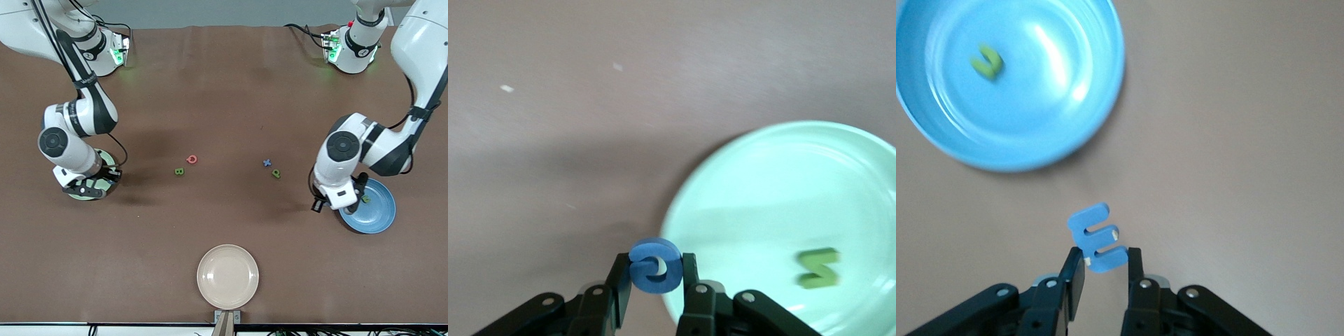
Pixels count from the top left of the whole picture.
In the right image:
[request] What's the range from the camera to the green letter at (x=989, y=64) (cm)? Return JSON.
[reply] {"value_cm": 25}
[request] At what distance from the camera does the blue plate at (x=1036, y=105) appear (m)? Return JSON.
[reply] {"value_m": 0.25}
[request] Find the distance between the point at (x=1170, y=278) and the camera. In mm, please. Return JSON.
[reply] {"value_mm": 258}
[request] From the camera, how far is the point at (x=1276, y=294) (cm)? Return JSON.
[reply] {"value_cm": 26}
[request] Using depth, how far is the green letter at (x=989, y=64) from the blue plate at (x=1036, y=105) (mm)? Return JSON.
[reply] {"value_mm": 56}
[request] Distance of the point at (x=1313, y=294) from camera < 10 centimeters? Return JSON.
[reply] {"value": false}
